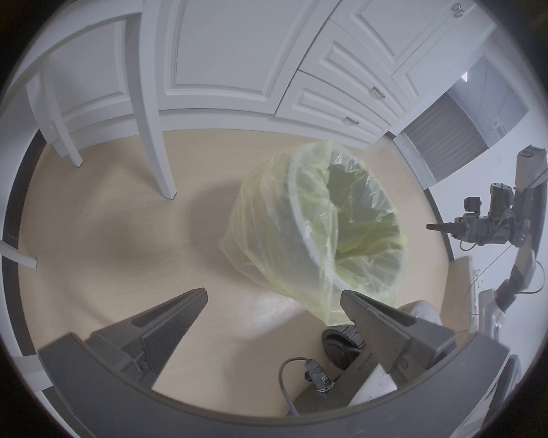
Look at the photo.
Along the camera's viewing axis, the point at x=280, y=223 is 5.3 inches out.
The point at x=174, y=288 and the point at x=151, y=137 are 10.8 inches apart.
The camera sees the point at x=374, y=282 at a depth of 6.0 inches.
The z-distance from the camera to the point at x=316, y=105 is 18.4 inches.
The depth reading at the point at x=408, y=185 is 45.5 inches.
